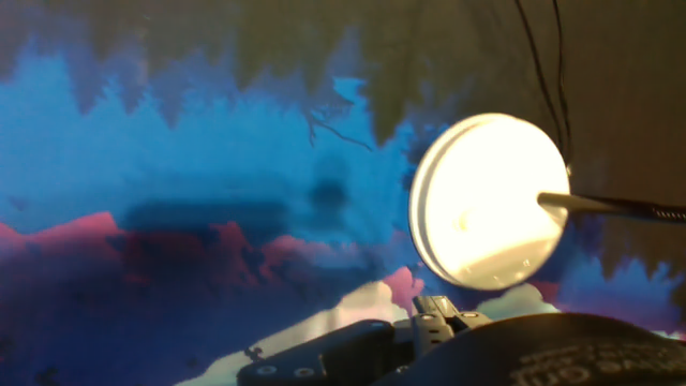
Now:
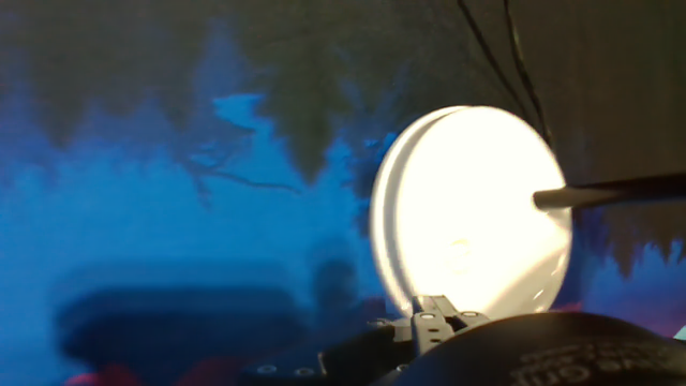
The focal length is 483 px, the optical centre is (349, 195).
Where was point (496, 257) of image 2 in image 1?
[496, 231]
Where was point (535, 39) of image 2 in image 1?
[586, 74]
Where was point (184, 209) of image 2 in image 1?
[299, 144]
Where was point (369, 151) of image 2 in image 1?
[426, 134]
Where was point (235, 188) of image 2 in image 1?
[332, 138]
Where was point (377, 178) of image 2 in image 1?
[424, 157]
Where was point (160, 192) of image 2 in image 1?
[288, 130]
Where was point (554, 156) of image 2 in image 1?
[573, 169]
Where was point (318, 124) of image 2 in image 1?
[396, 108]
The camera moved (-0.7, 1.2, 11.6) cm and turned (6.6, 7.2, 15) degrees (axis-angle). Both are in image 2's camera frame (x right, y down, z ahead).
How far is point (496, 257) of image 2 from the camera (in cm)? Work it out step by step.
In image 1: (496, 231)
Lens distortion: small
With the camera's turn undone = (496, 231) rotated by (-6.6, -7.2, -15) degrees = (445, 254)
Shift in x = 445 − 496 = -51 px
Pixels from centre = 445 − 349 = 96 px
Depth = (focal length × move right − pixels from centre × move ahead) ÷ shift = (483 × (-0.7) − 96 × 11.6) ÷ (-51) = (-338.1 − 1113.6) ÷ (-51) = -1451.7 ÷ (-51) = 28.5 cm
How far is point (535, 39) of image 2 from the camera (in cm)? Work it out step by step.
In image 1: (586, 74)
Lens distortion: small
With the camera's turn undone = (586, 74) rotated by (-6.6, -7.2, -15) degrees = (481, 90)
Shift in x = 481 − 535 = -54 px
Pixels from centre = 481 − 349 = 132 px
Depth = (focal length × move right − pixels from centre × move ahead) ÷ shift = (483 × (-0.7) − 132 × 11.6) ÷ (-54) = (-338.1 − 1531.2) ÷ (-54) = -1869.3 ÷ (-54) = 34.6 cm
